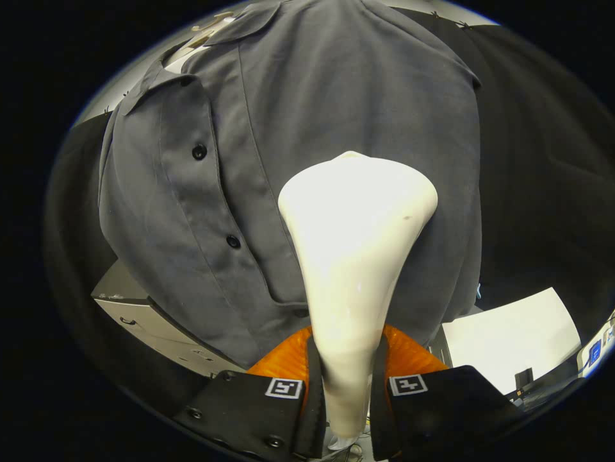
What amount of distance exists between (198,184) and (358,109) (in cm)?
14.8

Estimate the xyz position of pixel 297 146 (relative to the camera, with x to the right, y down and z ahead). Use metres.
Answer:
(-0.010, -0.071, 0.145)

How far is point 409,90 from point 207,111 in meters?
0.161

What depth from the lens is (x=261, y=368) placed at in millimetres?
78

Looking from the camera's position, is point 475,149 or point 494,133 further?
point 494,133

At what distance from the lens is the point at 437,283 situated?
0.541 ft

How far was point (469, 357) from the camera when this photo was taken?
36.8 cm

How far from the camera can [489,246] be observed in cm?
84.8

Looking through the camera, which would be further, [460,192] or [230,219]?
[230,219]

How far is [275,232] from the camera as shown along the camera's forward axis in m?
0.182

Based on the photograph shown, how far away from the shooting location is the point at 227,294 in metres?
0.233

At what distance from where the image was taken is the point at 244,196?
17.2cm

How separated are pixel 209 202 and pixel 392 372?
0.634 ft

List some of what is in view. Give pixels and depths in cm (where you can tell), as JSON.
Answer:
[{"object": "dark grey button-up shirt", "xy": [314, 115], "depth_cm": 13.1}, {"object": "collar", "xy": [225, 38]}, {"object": "white garment steamer", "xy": [350, 256], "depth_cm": 10.2}, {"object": "white board", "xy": [507, 340], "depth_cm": 34.4}]

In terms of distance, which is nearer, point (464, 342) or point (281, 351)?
point (281, 351)

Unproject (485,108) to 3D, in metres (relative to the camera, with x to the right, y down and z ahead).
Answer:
(0.689, -0.618, 0.471)

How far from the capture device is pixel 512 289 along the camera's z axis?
785 mm

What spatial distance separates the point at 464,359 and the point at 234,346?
0.626 metres
